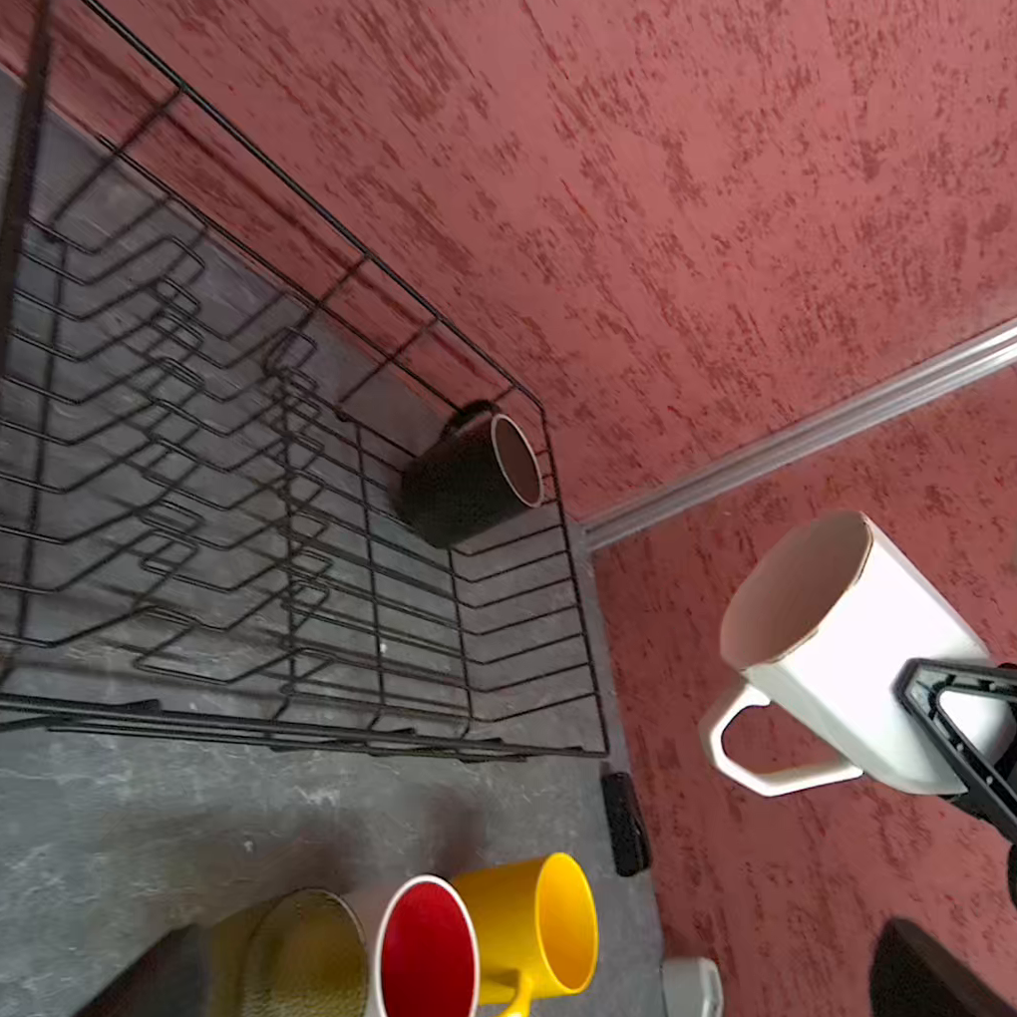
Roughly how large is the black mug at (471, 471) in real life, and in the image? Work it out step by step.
True size ≈ 13.1 cm
Edges: (395, 509), (530, 443)
Apparent size = sqrt((530 - 395)^2 + (509 - 443)^2) = 150 px
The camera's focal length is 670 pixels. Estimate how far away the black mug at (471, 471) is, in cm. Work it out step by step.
Depth = focal length * true size / apparent size = 670 * 13.1 / 150 = 58.5 cm
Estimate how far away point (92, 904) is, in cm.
30.6
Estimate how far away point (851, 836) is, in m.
0.779
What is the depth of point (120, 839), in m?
0.325
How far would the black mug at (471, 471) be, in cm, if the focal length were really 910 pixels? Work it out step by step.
Depth = focal length * true size / apparent size = 910 * 13.1 / 150 = 79.5 cm
